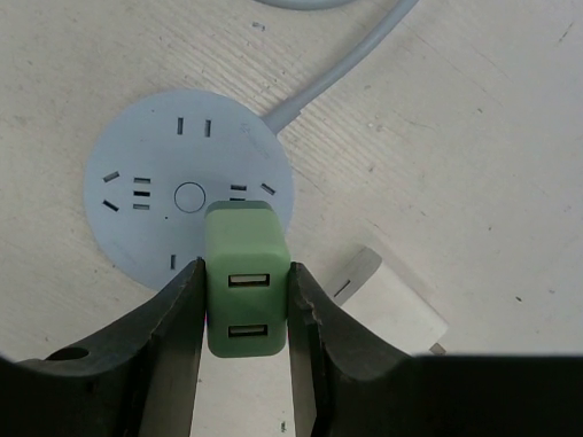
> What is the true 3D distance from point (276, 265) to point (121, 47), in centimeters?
The distance is about 15.5 cm.
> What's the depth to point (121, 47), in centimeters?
About 22.0 cm from the camera.
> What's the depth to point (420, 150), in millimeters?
I'd estimate 256 mm.
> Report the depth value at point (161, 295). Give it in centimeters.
Its depth is about 10.7 cm.
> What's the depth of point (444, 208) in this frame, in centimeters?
About 26.5 cm.
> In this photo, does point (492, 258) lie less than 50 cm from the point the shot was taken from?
yes
